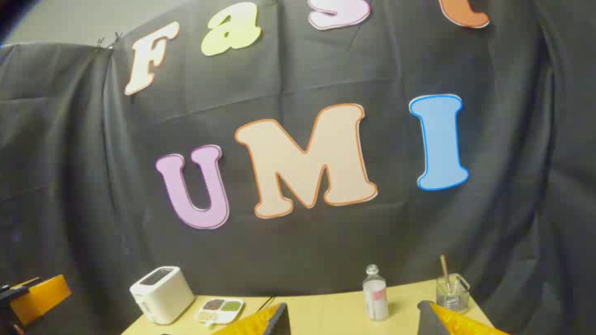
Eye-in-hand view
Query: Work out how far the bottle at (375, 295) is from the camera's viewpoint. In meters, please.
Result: 0.571 meters.
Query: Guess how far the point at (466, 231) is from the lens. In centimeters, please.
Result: 67.2 centimeters.
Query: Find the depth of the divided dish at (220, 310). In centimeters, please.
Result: 73.2 centimeters.
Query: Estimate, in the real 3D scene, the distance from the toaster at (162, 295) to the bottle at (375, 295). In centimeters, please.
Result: 65.9 centimeters.
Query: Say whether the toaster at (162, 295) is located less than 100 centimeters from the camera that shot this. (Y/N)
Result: Y.
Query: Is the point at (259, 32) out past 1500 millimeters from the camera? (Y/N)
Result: N.
